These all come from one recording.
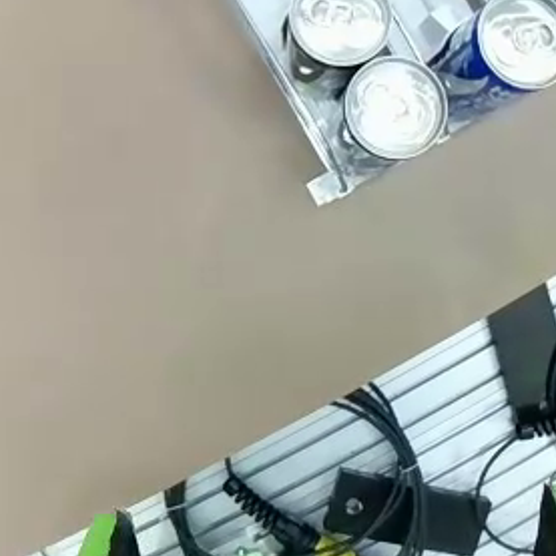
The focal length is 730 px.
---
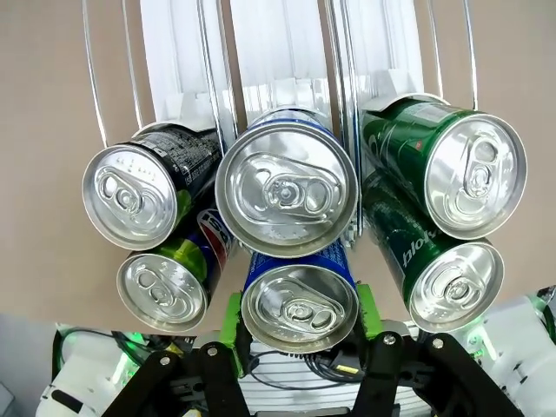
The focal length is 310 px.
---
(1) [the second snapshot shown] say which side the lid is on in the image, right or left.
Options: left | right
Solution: left
